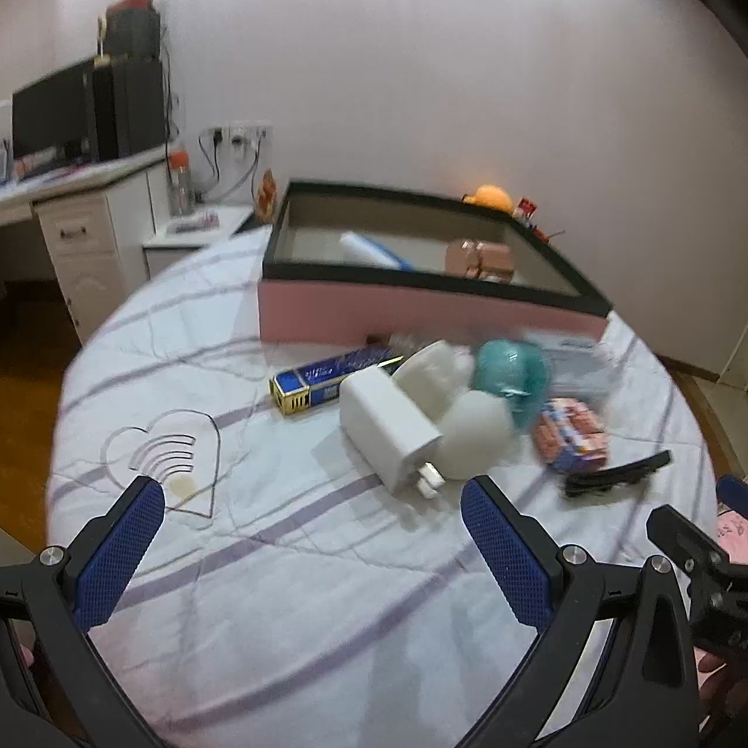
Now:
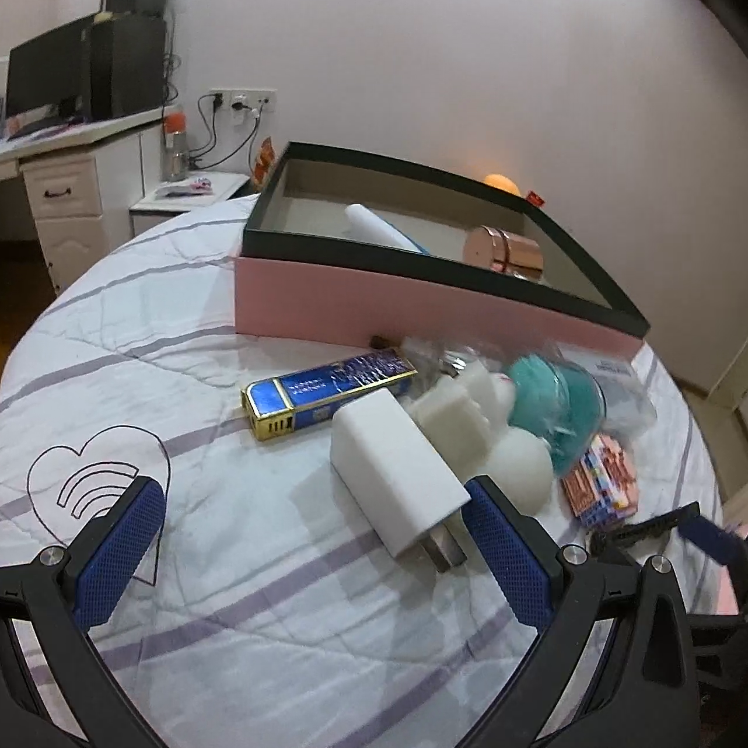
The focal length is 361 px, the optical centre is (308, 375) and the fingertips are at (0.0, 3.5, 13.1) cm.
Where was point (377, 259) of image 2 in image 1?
[364, 276]
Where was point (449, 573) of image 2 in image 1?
[436, 501]
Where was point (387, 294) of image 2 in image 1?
[378, 302]
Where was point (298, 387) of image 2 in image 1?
[312, 373]
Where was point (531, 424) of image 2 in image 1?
[489, 388]
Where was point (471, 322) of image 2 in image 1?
[449, 318]
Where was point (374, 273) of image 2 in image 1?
[366, 287]
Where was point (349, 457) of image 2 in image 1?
[352, 416]
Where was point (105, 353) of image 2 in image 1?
[158, 360]
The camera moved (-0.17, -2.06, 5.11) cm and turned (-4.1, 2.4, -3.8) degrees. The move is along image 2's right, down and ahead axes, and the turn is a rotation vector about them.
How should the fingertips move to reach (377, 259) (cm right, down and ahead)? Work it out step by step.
In image 1: (364, 276)
Lens distortion: small
Corrected for the turn = (364, 276) rotated by (4.1, -2.4, 3.8) degrees = (357, 252)
Disparity in x = 357 - 377 = -20 px
Pixels from centre = 357 - 308 = 49 px
Depth = (focal length * move right - pixels from centre * move ahead) / disparity = (361 * (-0.17) - 49 * 5.11) / (-20) = (-61.37 - 250.39) / (-20) = -311.76 / (-20) = 15.6 cm
Right of the camera ~ 3.1 cm
Down from the camera ~ -5.2 cm
Offset = (right, down, depth) - fingertips = (3.1, -5.2, 15.6) - (0.0, 3.5, 13.1) = (3.1, -8.7, 2.5) cm
Is that point where the fingertips would close? no
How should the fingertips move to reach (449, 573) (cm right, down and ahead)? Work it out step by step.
In image 1: (436, 501)
Lens distortion: too large to triangulate
Estimated depth ~ 11.1 cm
Right of the camera ~ 5.2 cm
Down from the camera ~ 7.3 cm
Offset = (right, down, depth) - fingertips = (5.2, 7.3, 11.1) - (0.0, 3.5, 13.1) = (5.2, 3.8, -2.0) cm
Is that point where the fingertips would close? no
